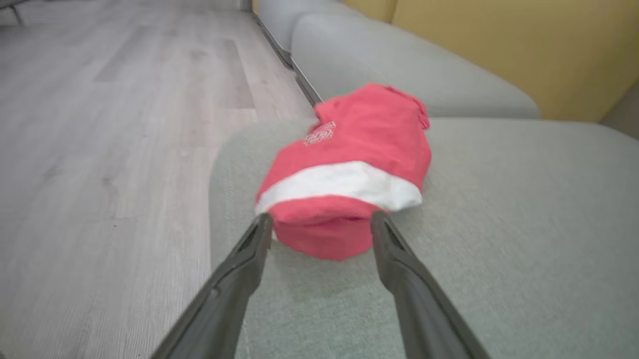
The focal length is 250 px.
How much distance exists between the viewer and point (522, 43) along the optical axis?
2.804 ft

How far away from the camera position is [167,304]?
1.665 feet

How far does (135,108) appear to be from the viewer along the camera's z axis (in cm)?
105.6

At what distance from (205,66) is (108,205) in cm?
117.4

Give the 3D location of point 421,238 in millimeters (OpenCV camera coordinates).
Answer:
(95, 54, 232)

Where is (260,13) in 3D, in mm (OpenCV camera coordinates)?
(-546, -1564, 2292)

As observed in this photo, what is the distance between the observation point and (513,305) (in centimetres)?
19.3

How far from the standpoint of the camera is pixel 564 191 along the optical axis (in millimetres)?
325

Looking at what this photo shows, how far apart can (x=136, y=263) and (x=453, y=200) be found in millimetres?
657

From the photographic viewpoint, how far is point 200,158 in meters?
0.869

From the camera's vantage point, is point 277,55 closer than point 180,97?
No

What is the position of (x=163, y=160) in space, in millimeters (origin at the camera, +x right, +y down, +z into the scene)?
(-522, -67, 835)

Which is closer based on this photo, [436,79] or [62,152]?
[436,79]

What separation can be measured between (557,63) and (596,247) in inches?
32.85

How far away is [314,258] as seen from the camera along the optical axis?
214 mm

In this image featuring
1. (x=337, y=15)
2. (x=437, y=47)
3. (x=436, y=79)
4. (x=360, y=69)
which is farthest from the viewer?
(x=337, y=15)

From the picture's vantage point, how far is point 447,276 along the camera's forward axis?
20.2 centimetres

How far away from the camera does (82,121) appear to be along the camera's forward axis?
3.080 ft

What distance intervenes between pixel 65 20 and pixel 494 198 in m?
3.173

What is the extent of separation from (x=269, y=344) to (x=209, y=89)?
137.8 cm

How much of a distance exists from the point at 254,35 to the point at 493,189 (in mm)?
2532

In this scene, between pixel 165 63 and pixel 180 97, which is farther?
pixel 165 63

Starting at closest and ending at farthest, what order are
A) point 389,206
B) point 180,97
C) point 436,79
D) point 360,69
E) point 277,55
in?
point 389,206 < point 436,79 < point 360,69 < point 180,97 < point 277,55
